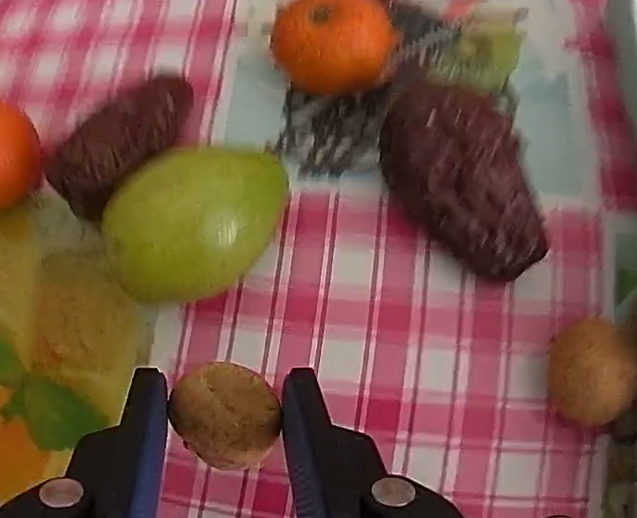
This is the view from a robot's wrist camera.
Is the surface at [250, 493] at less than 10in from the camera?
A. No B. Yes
B
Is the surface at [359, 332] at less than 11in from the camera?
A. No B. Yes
B
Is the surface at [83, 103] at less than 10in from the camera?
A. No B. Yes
B
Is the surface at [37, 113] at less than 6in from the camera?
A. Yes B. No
B
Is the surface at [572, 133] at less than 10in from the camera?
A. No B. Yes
B
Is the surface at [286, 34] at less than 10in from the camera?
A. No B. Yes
B
